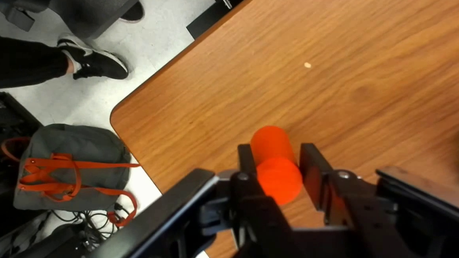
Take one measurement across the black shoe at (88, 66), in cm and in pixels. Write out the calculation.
Actual size ≈ 10.4 cm
Edge pixels: (83, 77), (97, 49)
Apparent size = √((97 - 83)² + (77 - 49)²) = 31 px
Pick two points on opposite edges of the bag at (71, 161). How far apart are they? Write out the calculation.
Actual size ≈ 29.4 cm
Edge pixels: (63, 209), (78, 126)
Apparent size = √((78 - 63)² + (209 - 126)²) = 84 px
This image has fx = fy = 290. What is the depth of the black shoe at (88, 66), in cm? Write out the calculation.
Depth = focal length × actual size / apparent size = 290 × 10.4 / 31 = 97.3 cm
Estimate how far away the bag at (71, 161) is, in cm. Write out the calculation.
Depth = focal length × actual size / apparent size = 290 × 29.4 / 84 = 101.5 cm
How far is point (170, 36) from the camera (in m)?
1.014
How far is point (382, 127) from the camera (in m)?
0.251
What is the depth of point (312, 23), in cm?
24.5
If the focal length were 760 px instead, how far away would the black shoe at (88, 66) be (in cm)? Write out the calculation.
Depth = focal length × actual size / apparent size = 760 × 10.4 / 31 = 255.0 cm
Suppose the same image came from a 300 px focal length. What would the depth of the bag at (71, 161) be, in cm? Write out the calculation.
Depth = focal length × actual size / apparent size = 300 × 29.4 / 84 = 105.0 cm
